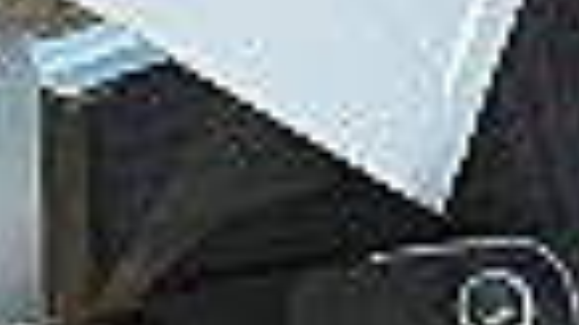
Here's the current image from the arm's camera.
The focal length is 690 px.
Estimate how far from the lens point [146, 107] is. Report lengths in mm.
Around 1085 mm.

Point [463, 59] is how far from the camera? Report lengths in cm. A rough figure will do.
I'd say 69 cm.

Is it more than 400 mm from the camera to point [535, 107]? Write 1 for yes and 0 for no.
1

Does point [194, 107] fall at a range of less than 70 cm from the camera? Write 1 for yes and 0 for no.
0

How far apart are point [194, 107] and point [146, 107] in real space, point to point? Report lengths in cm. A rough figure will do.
Looks like 9 cm.

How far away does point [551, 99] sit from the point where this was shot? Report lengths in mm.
Around 792 mm.

